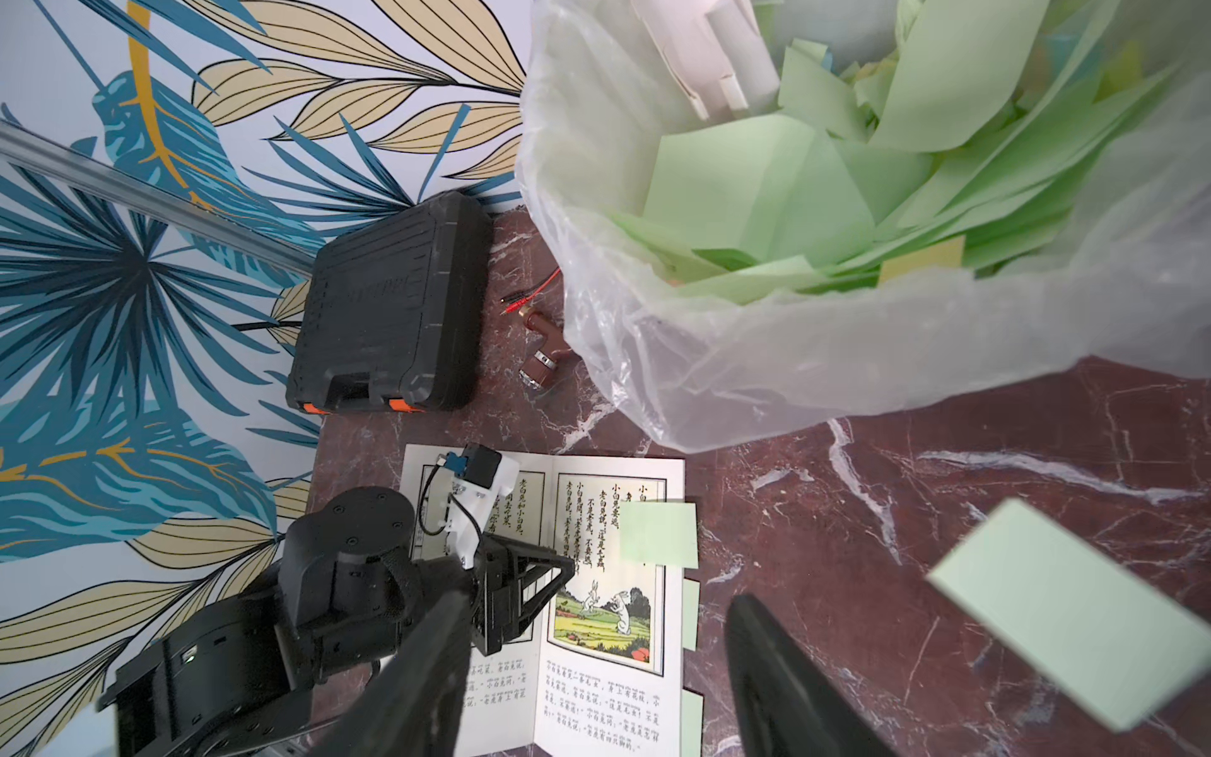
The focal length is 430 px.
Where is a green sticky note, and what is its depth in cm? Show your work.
Position in the image: (658, 527)
Edge pixels: (620, 534), (697, 534)
Size in the image = 697 − 620 = 77 px
Real size ≈ 7.6 cm
Depth = focal length × real size / size in the image = 430 × 7.6 / 77 = 42.4 cm
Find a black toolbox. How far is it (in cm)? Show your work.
Position in the image: (388, 335)
Edge pixels: (378, 410), (400, 213)
Size in the image = √((400 − 378)² + (410 − 213)²) = 198 px
Real size ≈ 26.9 cm
Depth = focal length × real size / size in the image = 430 × 26.9 / 198 = 58.4 cm
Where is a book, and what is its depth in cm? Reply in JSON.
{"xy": [578, 687], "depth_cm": 41.4}
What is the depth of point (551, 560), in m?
0.397
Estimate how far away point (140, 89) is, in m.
0.476
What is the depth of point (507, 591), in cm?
35.0
